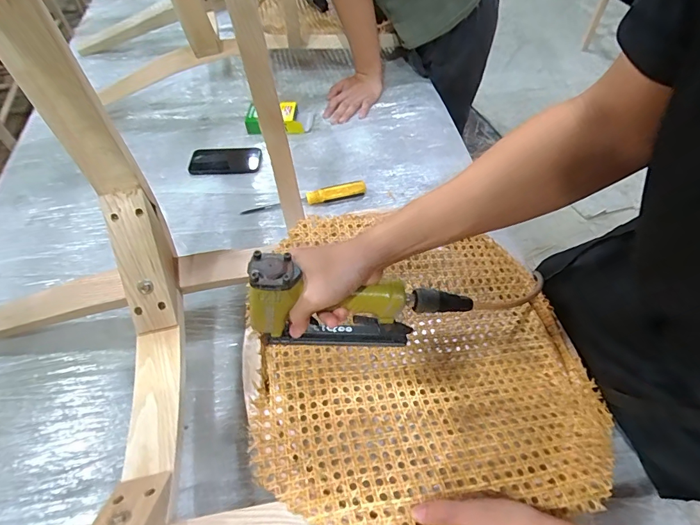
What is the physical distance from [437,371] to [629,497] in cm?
25.9

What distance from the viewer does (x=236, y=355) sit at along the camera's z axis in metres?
0.598

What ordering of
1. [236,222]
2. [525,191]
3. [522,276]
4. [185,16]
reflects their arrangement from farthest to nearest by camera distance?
1. [185,16]
2. [236,222]
3. [522,276]
4. [525,191]

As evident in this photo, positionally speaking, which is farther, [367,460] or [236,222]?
[236,222]

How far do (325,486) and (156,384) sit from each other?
237mm

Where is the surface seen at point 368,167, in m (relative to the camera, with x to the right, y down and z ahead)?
(0.038, -0.197, 0.836)

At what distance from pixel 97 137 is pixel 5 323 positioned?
314 mm

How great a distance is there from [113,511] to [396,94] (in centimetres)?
95.4

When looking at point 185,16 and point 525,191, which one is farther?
point 185,16

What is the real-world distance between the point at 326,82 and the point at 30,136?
2.318 feet

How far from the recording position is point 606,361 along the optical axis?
0.452 m

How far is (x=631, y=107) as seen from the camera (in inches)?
12.78

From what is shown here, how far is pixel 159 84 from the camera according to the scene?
0.976 meters

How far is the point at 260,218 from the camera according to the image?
76.6 cm

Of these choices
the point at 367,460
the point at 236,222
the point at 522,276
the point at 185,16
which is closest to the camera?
the point at 367,460

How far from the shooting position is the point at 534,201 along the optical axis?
38.5 centimetres

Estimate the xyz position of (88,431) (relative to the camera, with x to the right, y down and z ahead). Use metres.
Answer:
(-0.347, 0.224, 0.537)

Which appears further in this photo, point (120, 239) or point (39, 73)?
point (120, 239)

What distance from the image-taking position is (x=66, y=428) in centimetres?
54.0

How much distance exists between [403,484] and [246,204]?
56.9cm

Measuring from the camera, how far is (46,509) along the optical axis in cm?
48.1

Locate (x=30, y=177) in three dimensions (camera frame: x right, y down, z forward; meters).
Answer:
(-0.668, -0.178, 0.846)

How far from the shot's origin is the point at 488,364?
0.541m
